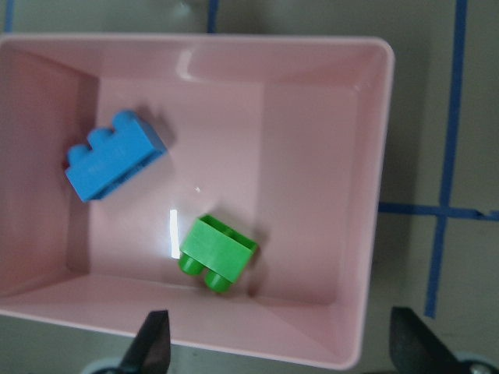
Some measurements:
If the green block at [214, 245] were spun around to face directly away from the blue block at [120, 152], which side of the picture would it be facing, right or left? Right
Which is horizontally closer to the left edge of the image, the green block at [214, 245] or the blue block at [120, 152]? The blue block
